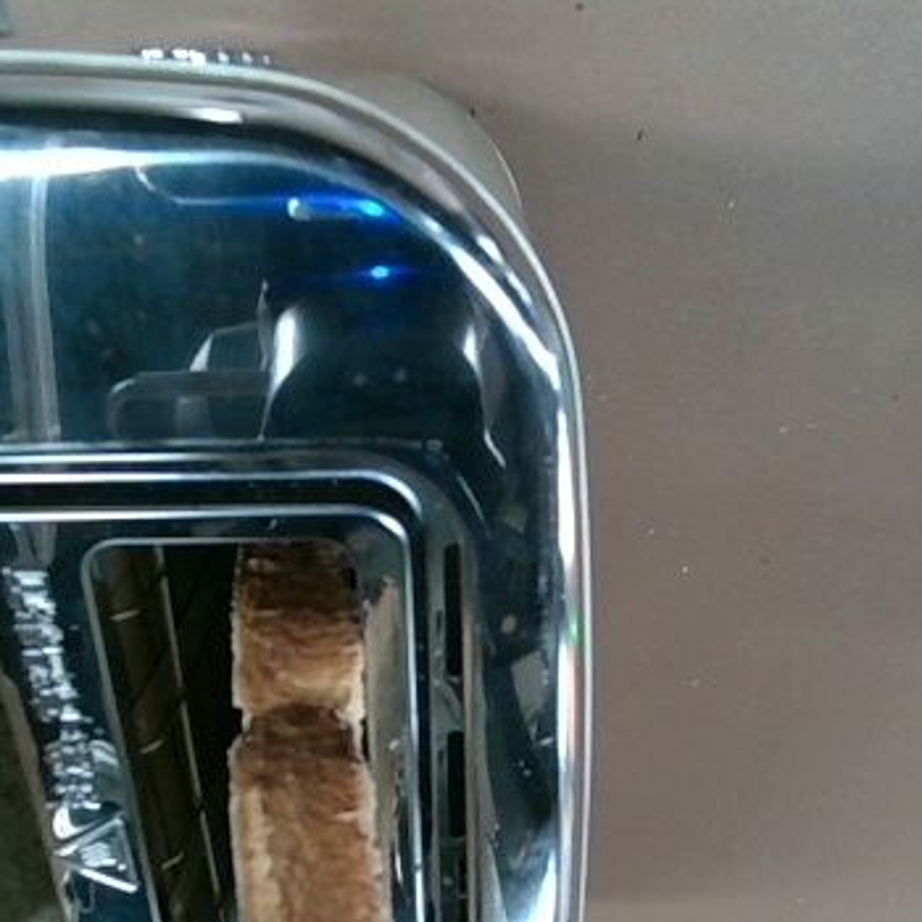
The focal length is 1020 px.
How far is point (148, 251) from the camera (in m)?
0.115
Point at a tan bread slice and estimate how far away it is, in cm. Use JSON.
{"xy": [314, 904], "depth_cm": 11.5}
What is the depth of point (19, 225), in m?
0.114
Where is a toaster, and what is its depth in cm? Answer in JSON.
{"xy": [80, 325], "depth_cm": 11.8}
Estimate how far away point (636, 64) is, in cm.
26.9
